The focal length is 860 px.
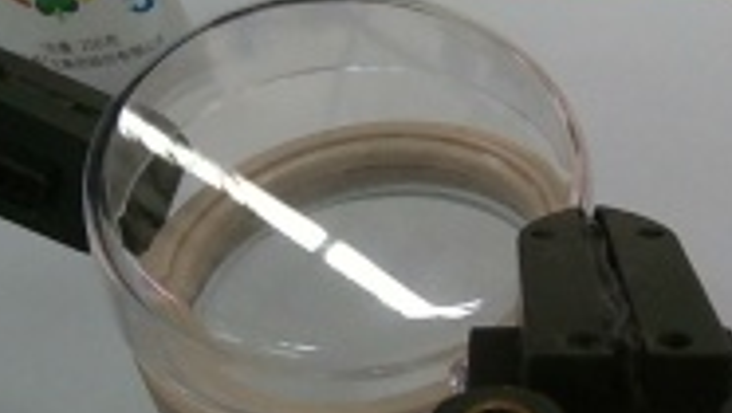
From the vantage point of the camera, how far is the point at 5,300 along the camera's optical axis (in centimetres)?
30.7

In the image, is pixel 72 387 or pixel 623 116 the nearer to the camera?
pixel 72 387

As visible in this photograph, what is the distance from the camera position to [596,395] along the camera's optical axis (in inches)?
2.98

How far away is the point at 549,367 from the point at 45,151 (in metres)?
0.12

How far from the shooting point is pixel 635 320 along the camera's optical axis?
3.20 inches

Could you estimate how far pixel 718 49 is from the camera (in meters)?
0.36

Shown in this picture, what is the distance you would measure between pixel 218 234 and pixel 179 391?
1.79 inches

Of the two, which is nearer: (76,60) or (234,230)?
(234,230)

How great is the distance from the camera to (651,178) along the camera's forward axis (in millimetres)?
300

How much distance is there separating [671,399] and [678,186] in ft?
0.77

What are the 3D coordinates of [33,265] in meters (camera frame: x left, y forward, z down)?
(0.113, 0.320, 0.021)

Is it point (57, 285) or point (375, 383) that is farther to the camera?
point (57, 285)

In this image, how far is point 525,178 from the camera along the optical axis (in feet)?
0.47

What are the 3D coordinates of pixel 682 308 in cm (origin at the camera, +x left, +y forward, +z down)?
(-3.2, 8.2, 1.0)

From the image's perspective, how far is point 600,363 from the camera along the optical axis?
75 mm

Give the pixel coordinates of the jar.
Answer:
[336, 293]

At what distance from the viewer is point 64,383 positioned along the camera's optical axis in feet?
0.90

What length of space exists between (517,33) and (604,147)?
0.329ft
